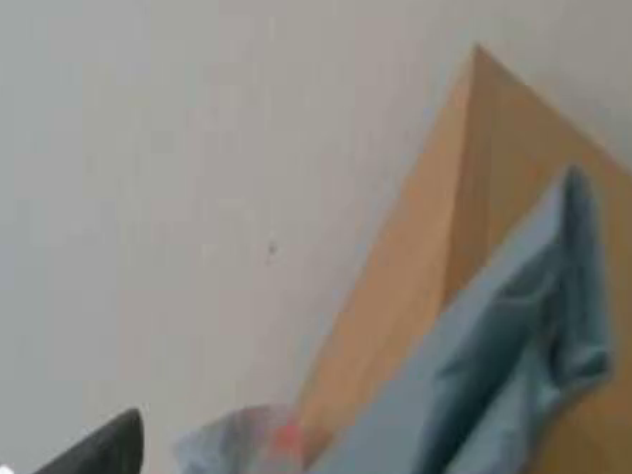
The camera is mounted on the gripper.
Prompt: Relative to the camera, is pixel (415,165) farther off than pixel (172,298)? Write 1 for yes and 0 for no.
Response: 0

Prompt: Tell me if pixel (63,361) is beyond 0.2 metres from the camera. Write 1 for yes and 0 for no.
Response: 1

Prompt: What depth would a depth sensor at the camera report for pixel (227,284) (meters)?
Response: 0.445 metres

Prompt: depth from camera for pixel (112,185)
In meters, please.
Response: 0.439 metres

Prompt: Measure pixel (152,368) to pixel (227,284), straight line. In meters, please.
Response: 0.083 metres

Prompt: Is pixel (125,107) more distant from the camera than 0.7 metres? Write 1 for yes and 0 for no.
Response: 0

